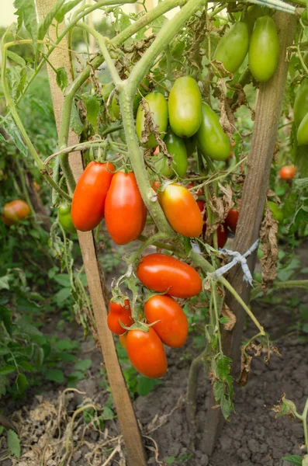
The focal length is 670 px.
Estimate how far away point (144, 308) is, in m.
0.72
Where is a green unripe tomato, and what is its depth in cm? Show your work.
Location: (264, 49)
Opposite edges: (261, 81), (265, 15)
Span in pixels = √((265 − 261)² + (81 − 15)²) = 66 px
True span ≈ 6.9 cm
Depth = focal length × true span / span in pixels = 670 × 6.9 / 66 = 70.0 cm
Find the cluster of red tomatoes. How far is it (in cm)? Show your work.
Location: (156, 313)
Opposite edges: (137, 369), (173, 257)
Span in pixels = √((173 − 137)² + (369 − 257)²) = 118 px
True span ≈ 12.3 cm
Depth = focal length × true span / span in pixels = 670 × 12.3 / 118 = 69.8 cm
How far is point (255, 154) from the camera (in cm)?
77.7
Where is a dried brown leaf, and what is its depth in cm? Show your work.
Location: (268, 249)
Opposite edges: (265, 291), (268, 206)
Span in pixels = √((268 − 265)² + (291 − 206)²) = 85 px
True span ≈ 10.2 cm
Depth = focal length × true span / span in pixels = 670 × 10.2 / 85 = 80.4 cm
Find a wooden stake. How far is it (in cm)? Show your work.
Location: (254, 205)
Opposite edges: (207, 453), (288, 15)
Span in pixels = √((288 − 207)² + (453 − 15)²) = 445 px
True span ≈ 52.2 cm
Depth = focal length × true span / span in pixels = 670 × 52.2 / 445 = 78.6 cm
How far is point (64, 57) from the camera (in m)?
0.79
